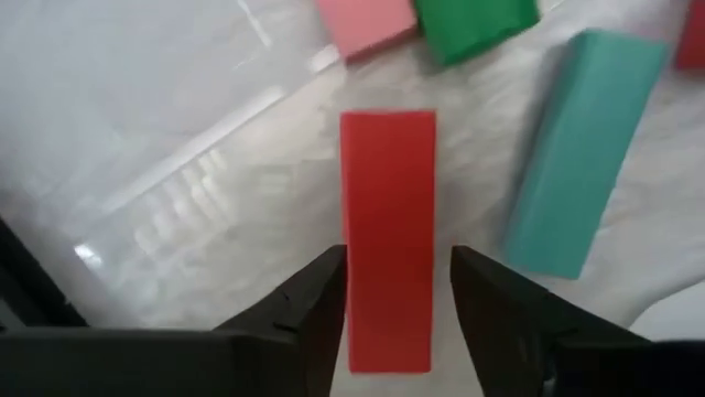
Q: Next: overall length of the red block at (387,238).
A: 87 mm
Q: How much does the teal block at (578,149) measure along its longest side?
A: 76 mm
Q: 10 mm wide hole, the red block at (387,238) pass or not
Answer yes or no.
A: No
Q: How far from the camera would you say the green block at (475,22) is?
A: 94 mm
